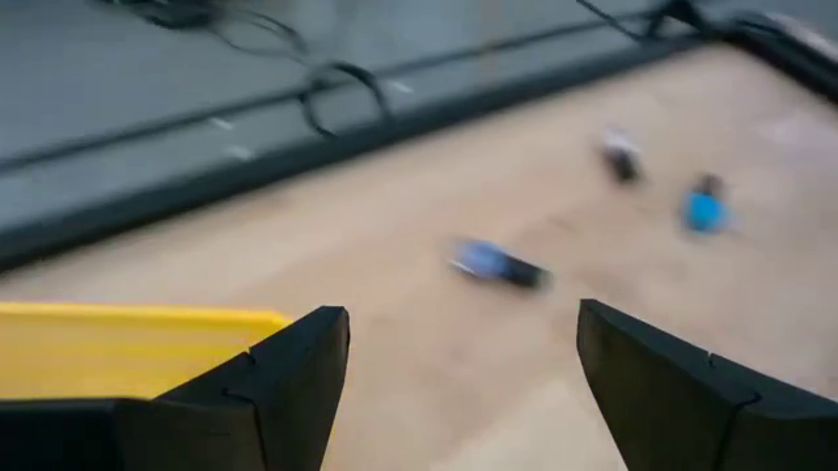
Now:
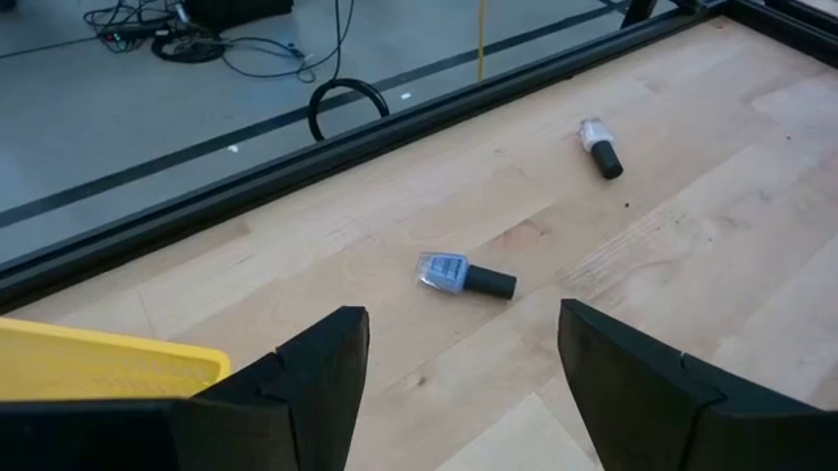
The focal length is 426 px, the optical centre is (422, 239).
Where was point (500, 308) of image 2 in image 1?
[531, 296]
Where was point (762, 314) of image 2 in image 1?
[764, 319]
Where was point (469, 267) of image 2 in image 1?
[500, 255]
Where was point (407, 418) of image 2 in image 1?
[444, 394]
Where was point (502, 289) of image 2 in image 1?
[531, 279]
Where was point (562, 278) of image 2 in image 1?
[587, 270]
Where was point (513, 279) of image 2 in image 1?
[541, 270]
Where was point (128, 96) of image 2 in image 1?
[114, 59]
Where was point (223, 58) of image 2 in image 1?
[215, 28]
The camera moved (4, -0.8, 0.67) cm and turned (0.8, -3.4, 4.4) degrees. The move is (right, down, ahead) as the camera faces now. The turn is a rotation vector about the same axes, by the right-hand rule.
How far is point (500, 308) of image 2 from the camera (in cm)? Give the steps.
In image 1: (531, 296)
Lens distortion: small
Corrected for the turn = (531, 296) rotated by (-0.8, 3.4, -4.4) degrees = (563, 293)
Parallax in x = 563 - 500 = 63 px
Pixels from centre = 563 - 422 = 141 px
Depth = (focal length * move right - pixels from centre * move ahead) / parallax = (426 * 4 - 141 * 0.67) / 63 = (1704 - 94.47) / 63 = 1609.53 / 63 = 25.5 cm
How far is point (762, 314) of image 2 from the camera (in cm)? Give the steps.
In image 1: (764, 319)
Lens distortion: small
Corrected for the turn = (764, 319) rotated by (-0.8, 3.4, -4.4) degrees = (814, 301)
Parallax in x = 814 - 762 = 52 px
Pixels from centre = 814 - 422 = 392 px
Depth = (focal length * move right - pixels from centre * move ahead) / parallax = (426 * 4 - 392 * 0.67) / 52 = (1704 - 262.64) / 52 = 1441.36 / 52 = 27.7 cm
